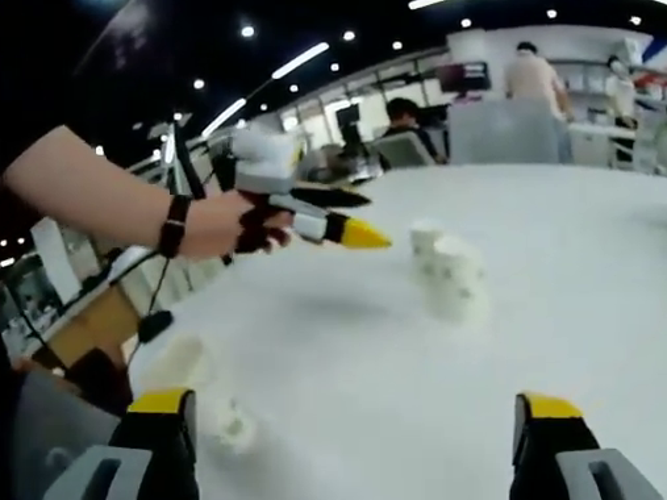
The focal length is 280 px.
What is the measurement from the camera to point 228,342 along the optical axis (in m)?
0.377

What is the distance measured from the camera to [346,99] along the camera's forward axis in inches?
201.84

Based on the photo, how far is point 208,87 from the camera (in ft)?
13.085

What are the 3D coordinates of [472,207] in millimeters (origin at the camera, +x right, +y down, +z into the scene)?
(304, -99, 557)

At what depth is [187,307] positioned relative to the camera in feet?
1.797

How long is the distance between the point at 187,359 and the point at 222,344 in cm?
19.4

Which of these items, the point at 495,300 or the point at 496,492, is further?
the point at 495,300

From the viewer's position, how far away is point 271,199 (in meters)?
0.283

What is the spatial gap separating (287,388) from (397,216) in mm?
473

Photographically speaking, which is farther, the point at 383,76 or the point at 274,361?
the point at 383,76

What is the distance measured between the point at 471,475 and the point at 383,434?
81 mm

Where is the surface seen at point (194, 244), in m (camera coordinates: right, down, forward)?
(-0.145, -0.008, 0.265)

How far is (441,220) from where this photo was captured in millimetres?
540

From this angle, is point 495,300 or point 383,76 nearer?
point 495,300

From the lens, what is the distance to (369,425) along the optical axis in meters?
0.200

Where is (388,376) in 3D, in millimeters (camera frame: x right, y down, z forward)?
(52, 120, 242)

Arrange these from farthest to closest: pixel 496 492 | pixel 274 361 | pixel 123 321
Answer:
pixel 123 321 → pixel 274 361 → pixel 496 492

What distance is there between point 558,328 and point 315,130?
5.837 meters

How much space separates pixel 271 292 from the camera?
0.482m

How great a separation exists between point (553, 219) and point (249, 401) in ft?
1.872

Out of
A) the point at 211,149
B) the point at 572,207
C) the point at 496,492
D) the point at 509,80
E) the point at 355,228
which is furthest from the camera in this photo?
the point at 211,149

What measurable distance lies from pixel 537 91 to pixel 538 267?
2114mm

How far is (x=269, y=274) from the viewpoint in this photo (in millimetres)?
561
